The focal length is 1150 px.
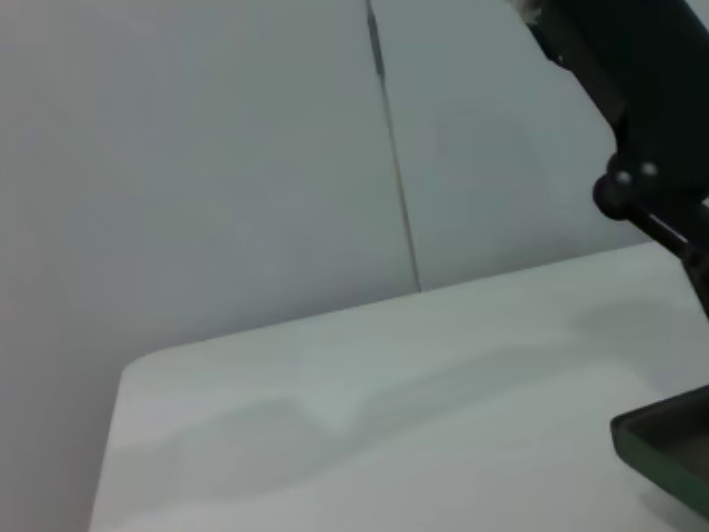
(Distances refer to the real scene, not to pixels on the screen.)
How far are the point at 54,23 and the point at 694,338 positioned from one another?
1.554 feet

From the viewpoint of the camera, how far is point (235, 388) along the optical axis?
28.81 inches

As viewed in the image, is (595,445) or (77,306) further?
(77,306)

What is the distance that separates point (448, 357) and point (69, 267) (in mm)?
299

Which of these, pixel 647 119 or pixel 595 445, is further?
pixel 595 445

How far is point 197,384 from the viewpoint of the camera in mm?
751

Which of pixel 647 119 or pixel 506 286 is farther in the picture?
pixel 506 286

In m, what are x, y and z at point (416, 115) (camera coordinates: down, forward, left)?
(-0.113, 0.856, -0.046)

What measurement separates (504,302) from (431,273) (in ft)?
0.323

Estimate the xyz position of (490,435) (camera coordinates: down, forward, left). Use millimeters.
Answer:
(89, 604, -71)

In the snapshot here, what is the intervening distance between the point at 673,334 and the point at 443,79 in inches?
10.57

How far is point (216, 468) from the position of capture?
621 mm

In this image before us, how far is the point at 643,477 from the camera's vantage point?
0.534 m

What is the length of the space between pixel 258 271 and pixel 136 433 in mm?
214

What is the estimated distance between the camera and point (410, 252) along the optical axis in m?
0.887

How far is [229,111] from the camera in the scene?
0.835m

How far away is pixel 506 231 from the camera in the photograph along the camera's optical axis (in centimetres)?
89.5

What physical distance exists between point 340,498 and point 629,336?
0.239 m

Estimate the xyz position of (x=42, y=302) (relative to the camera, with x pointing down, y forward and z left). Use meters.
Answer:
(0.026, 0.854, 0.226)

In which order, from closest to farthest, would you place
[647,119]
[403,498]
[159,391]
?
1. [647,119]
2. [403,498]
3. [159,391]

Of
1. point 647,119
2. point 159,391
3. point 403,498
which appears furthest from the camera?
point 159,391

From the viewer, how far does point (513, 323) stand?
0.766m

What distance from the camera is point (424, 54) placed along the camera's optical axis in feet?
2.767
